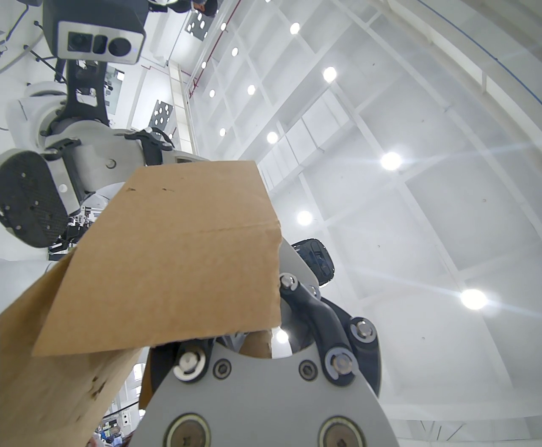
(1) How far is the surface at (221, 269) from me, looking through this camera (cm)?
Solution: Roughly 6.4 cm.
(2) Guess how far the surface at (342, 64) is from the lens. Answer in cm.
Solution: Maybe 426.4 cm.
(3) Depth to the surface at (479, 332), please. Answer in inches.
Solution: Depth: 107.6 in.
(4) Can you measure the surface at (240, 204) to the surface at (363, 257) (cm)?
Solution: Straight line: 435.5 cm.
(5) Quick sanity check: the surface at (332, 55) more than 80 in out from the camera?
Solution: Yes.
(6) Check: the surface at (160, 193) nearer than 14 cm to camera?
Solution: Yes.
